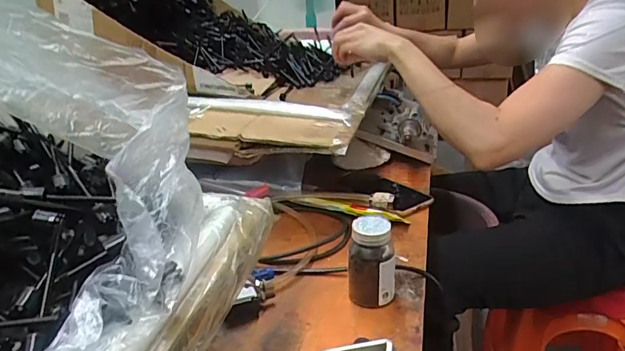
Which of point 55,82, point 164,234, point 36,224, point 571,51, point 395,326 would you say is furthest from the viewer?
point 571,51

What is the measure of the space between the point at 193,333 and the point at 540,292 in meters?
0.729

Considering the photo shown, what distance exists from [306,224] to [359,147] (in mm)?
250

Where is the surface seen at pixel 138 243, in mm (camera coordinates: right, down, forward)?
(-92, 36, 242)

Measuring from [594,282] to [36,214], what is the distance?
86.3 centimetres

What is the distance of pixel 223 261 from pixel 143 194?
73 mm

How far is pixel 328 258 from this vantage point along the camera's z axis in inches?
22.28

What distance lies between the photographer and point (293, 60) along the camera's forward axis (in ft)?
3.123

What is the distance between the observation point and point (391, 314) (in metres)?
0.469

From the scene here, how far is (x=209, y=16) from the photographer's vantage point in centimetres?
107.9

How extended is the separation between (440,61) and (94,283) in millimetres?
1047

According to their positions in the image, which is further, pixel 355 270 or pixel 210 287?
pixel 355 270

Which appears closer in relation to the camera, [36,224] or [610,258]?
[36,224]

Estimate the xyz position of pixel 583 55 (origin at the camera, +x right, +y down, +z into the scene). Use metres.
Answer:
(0.392, -0.174, 0.660)

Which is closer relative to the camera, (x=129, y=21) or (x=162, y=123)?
(x=162, y=123)

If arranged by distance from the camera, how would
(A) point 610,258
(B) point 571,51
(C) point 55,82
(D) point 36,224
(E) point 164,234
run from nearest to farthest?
(E) point 164,234 → (D) point 36,224 → (C) point 55,82 → (B) point 571,51 → (A) point 610,258

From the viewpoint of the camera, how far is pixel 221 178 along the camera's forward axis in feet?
2.375

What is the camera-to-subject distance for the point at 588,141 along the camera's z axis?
0.795 m

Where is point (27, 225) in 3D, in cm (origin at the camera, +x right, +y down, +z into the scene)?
(-18.1, 3.2, 29.0)

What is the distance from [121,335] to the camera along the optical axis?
0.750ft

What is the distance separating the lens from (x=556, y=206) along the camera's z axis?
0.857 m

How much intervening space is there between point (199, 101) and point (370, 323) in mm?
463

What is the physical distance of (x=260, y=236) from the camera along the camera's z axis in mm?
377
